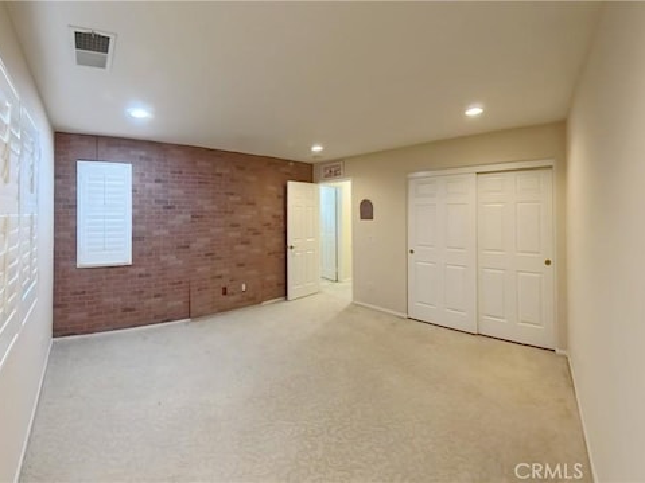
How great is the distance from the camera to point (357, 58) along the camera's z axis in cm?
227

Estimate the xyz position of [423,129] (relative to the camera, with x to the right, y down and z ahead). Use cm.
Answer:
(106, -120, 406)

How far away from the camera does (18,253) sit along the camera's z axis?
176 centimetres

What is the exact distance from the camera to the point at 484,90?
292 centimetres

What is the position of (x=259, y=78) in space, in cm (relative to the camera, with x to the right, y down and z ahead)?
(-45, -114, 251)

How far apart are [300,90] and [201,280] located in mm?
3073

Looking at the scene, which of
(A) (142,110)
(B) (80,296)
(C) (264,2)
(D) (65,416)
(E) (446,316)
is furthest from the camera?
(E) (446,316)

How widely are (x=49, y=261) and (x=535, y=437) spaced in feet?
13.8

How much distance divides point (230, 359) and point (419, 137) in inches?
129

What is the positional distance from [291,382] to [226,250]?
268 cm

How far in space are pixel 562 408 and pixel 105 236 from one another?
4.55 meters

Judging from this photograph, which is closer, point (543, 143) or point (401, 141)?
point (543, 143)

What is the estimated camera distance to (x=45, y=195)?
296cm

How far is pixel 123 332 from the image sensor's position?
4.08 meters

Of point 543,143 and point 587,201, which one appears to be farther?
point 543,143

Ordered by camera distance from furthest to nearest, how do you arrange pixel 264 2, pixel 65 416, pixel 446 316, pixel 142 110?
pixel 446 316
pixel 142 110
pixel 65 416
pixel 264 2

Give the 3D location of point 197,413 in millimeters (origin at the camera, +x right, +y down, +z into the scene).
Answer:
(-872, 1191, 2445)

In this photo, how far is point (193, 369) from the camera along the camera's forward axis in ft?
10.4

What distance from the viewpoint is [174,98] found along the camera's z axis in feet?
9.31

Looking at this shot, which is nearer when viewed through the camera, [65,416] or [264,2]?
[264,2]

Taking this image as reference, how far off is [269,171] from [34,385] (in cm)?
416

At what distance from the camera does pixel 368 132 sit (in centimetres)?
416

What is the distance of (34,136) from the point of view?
2.25m
